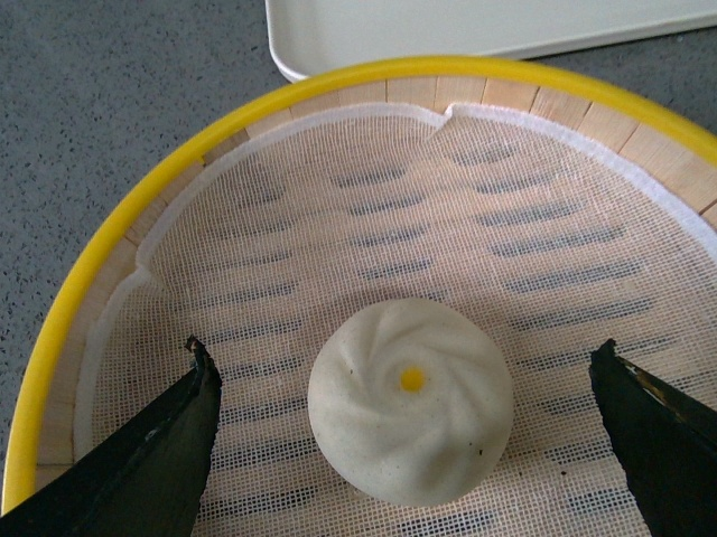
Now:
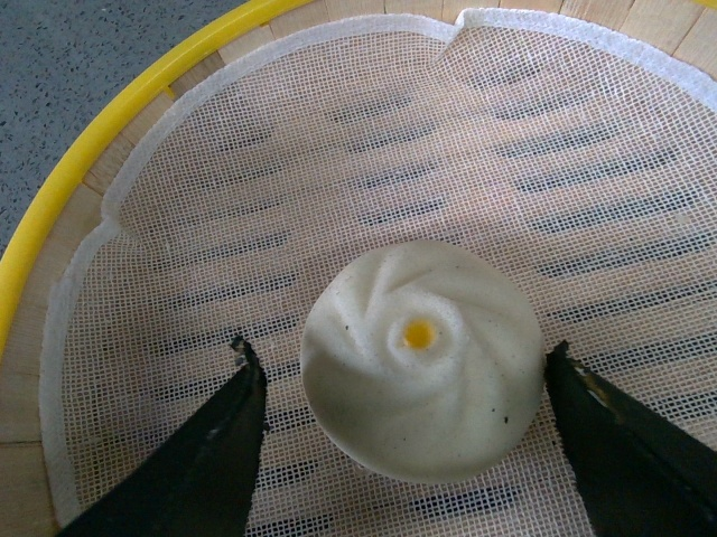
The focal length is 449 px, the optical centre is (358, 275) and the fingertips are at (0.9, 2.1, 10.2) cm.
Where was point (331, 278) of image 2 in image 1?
[333, 325]
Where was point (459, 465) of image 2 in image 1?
[443, 491]
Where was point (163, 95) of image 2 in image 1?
[196, 163]
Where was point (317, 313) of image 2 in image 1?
[325, 358]
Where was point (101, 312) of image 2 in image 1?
[127, 348]
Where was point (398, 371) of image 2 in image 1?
[394, 409]
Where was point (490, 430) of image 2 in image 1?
[467, 461]
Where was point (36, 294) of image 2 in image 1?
[78, 332]
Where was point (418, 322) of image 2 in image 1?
[411, 370]
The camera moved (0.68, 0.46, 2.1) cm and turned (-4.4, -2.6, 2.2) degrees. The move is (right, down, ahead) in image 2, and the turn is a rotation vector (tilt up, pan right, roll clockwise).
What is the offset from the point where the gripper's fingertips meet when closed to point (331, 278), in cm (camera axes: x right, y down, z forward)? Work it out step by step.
In image 1: (333, 325)
Lens distortion: small
Corrected for the turn = (333, 325) rotated by (4.4, 2.6, -2.2) degrees = (355, 291)
Parallax in x = 355 - 331 = 24 px
Pixels from centre = 355 - 358 = -3 px
Depth = (focal length · move right - pixels from centre · move ahead) / parallax = (449 · 0.68 - (-3) · 2.1) / 24 = (305.32 - (-6.3)) / 24 = 311.62 / 24 = 13.0 cm
Right of the camera = (x - centre x) · depth / focal length = (331 - 358) · 13.0 / 449 = -0.8 cm
Down from the camera = (y - centre y) · depth / focal length = (278 - 275) · 13.0 / 449 = 0.1 cm
From the fingertips = (right, down, depth) - fingertips = (-0.8, 0.1, 13.0) - (0.9, 2.1, 10.2) = (-1.7, -2.0, 2.8) cm
Would the fingertips close on that exact spot? no
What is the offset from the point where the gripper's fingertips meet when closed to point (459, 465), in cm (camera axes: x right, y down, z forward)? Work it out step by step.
In image 1: (443, 491)
Lens distortion: small
Corrected for the turn = (443, 491) rotated by (4.4, 2.6, -2.2) degrees = (469, 448)
Parallax in y = 448 - 465 = -17 px
Pixels from centre = 448 - 275 = 173 px
Depth = (focal length · move down - pixels from centre · move ahead) / parallax = (449 · 0.46 - 173 · 2.1) / (-17) = (206.54 - 363.3) / (-17) = -156.76 / (-17) = 9.2 cm
Right of the camera = (x - centre x) · depth / focal length = (459 - 358) · 9.2 / 449 = 2.1 cm
Down from the camera = (y - centre y) · depth / focal length = (465 - 275) · 9.2 / 449 = 3.9 cm
From the fingertips = (right, down, depth) - fingertips = (2.1, 3.9, 9.2) - (0.9, 2.1, 10.2) = (1.2, 1.8, -1.0) cm
Would the fingertips close on that exact spot? maybe
